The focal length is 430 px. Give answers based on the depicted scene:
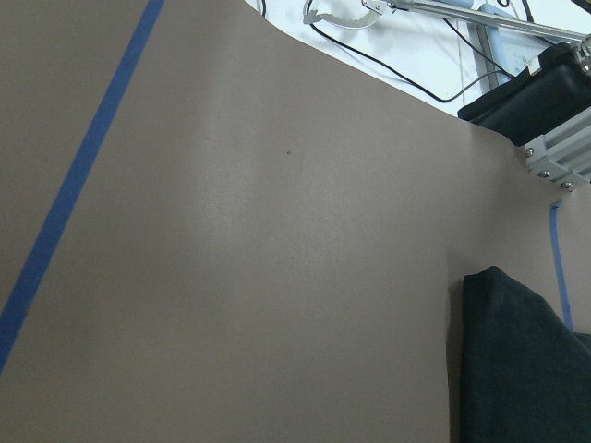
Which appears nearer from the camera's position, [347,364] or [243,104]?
[347,364]

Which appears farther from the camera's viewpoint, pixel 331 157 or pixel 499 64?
pixel 499 64

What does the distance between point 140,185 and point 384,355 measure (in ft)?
0.614

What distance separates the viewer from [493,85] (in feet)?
2.136

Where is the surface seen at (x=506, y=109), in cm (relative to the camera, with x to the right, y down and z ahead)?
(21.6, -11.7, 43.9)

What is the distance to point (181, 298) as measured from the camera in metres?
0.240

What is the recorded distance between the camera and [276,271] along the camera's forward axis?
27.1 centimetres

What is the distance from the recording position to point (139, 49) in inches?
11.49

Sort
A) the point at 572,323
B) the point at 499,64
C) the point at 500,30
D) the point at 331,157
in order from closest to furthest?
1. the point at 331,157
2. the point at 572,323
3. the point at 499,64
4. the point at 500,30

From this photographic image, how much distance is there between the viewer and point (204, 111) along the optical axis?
0.295 metres

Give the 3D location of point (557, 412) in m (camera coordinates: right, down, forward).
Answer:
(0.196, 0.141, 0.320)

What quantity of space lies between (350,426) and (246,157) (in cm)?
18.3

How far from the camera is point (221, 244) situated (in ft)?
0.860

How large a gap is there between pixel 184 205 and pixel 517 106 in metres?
0.352

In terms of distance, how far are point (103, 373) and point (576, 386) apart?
0.343 m

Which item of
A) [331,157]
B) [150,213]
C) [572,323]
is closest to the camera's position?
[150,213]

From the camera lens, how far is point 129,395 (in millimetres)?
211

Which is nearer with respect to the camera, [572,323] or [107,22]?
[107,22]

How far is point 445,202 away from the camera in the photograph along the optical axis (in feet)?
1.193

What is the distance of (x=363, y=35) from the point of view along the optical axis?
1.916ft

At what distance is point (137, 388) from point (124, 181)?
0.379 ft

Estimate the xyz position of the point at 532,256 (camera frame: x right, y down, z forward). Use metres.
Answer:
(0.212, 0.029, 0.385)

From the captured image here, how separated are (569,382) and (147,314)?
320 millimetres
